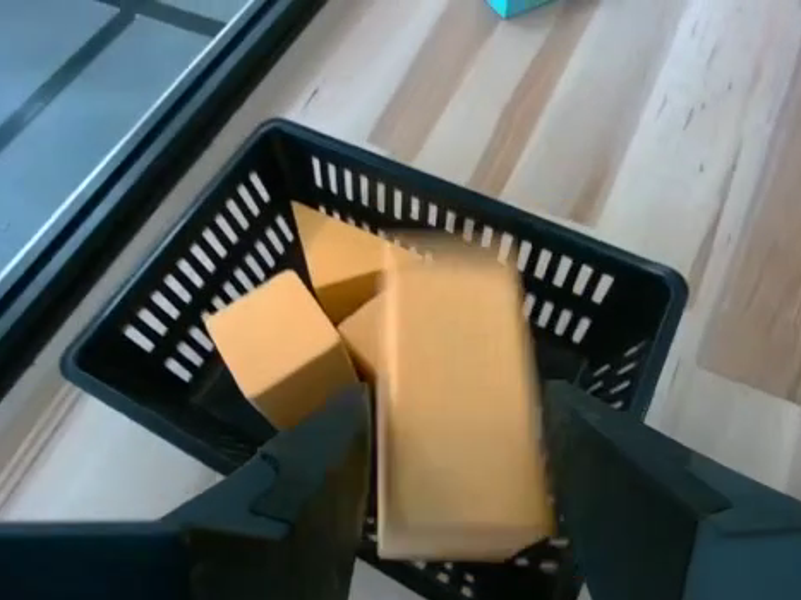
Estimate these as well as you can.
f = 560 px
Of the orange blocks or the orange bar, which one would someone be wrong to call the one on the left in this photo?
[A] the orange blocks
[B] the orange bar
[B]
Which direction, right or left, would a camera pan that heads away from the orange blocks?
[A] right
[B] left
[A]
